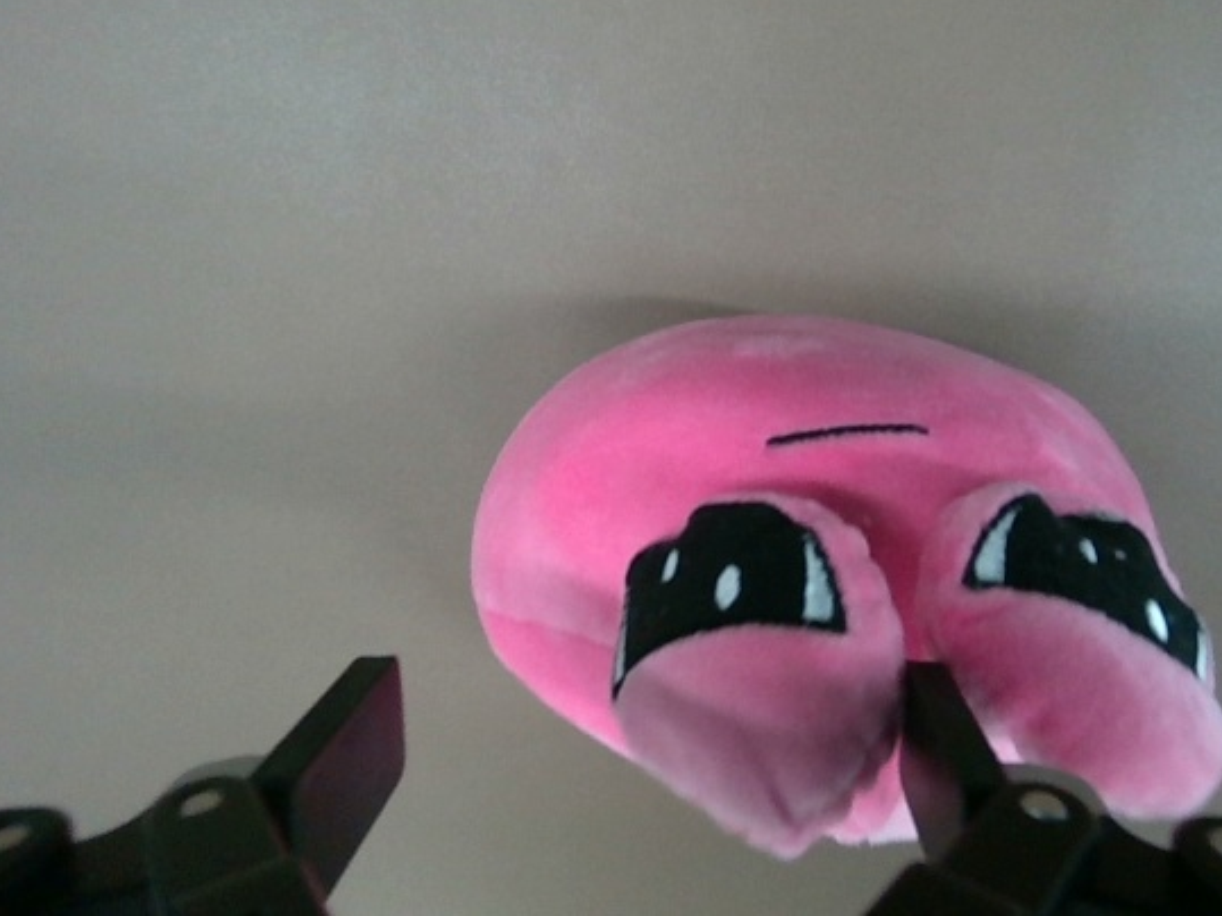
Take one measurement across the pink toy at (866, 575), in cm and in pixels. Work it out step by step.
Physical span ≈ 16.2 cm
Endpoints: (481, 616), (1160, 545)
Apparent span = √((1160 - 481)² + (616 - 545)²) = 683 px
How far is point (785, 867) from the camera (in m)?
0.351
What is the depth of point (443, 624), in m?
0.331
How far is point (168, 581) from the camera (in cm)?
32.8
